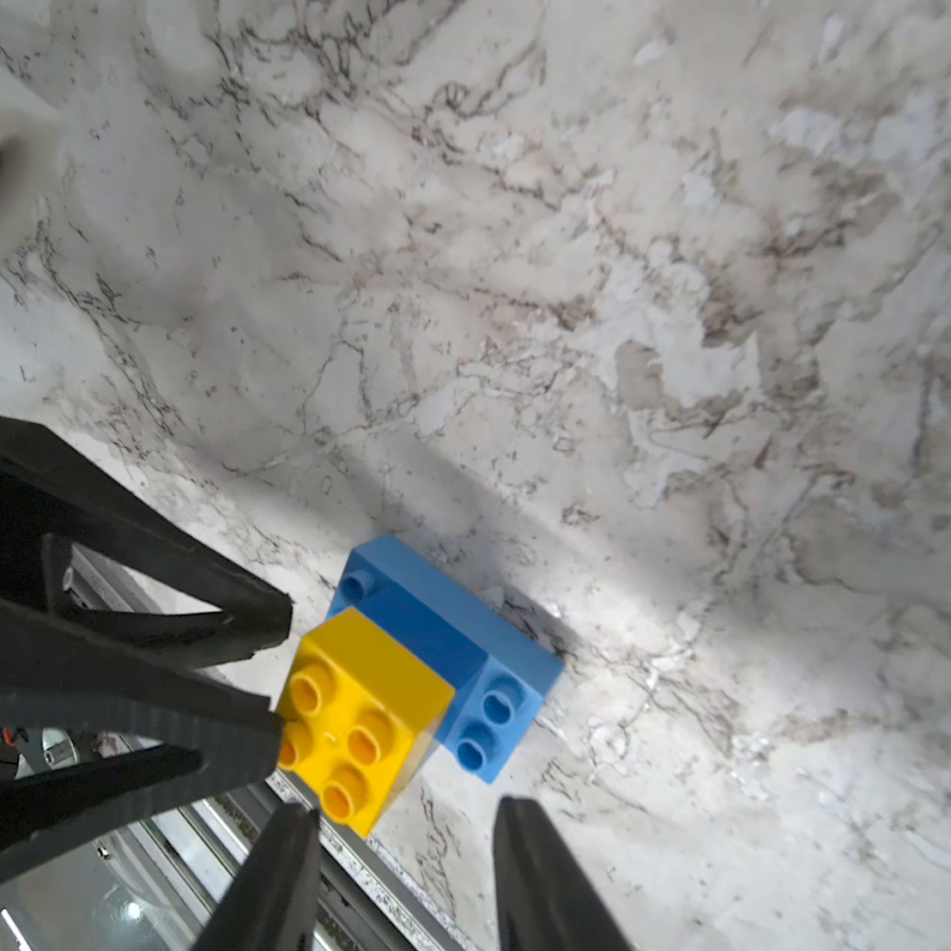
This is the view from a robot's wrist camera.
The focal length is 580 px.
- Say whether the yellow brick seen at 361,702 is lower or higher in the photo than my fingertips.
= higher
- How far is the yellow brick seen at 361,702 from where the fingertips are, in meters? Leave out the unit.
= 0.029
